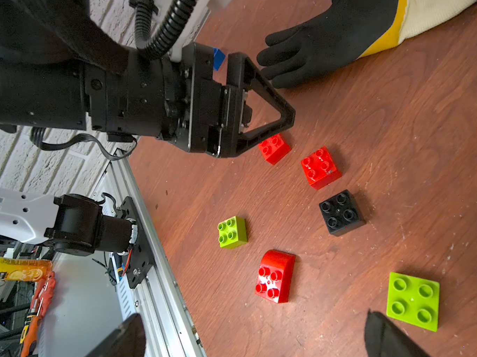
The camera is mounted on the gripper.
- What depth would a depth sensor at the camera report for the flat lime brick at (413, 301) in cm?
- 17.4 cm.
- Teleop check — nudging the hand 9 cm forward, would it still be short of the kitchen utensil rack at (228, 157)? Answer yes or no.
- Kitchen utensil rack not visible.
